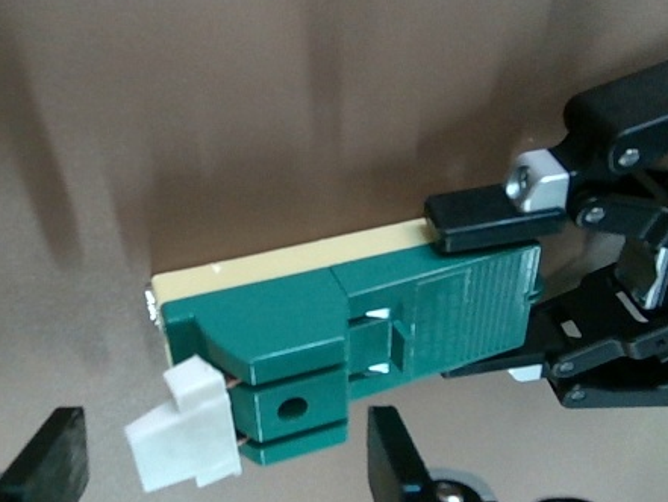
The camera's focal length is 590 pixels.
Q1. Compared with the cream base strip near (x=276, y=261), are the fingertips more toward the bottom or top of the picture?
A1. bottom

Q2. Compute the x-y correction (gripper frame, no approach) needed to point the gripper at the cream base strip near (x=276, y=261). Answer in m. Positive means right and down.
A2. (+0.015, -0.044)

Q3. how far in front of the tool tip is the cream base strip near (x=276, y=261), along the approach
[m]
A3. 0.027

